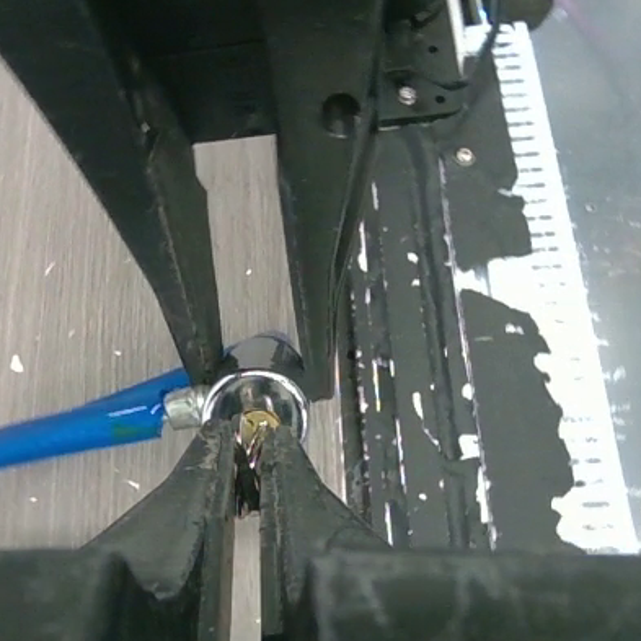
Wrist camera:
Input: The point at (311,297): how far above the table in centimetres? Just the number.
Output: 21.9
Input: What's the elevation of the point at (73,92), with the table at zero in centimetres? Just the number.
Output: 26.7
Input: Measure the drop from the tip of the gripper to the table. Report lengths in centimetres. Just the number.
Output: 22.7
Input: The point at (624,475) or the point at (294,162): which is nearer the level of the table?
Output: point at (624,475)
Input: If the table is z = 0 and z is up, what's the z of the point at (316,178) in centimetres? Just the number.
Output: 24.3
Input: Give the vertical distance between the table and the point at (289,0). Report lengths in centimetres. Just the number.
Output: 27.9
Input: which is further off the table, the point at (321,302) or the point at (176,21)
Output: point at (176,21)
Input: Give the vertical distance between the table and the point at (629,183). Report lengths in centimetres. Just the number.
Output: 0.0
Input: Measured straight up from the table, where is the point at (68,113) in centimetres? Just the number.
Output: 26.2
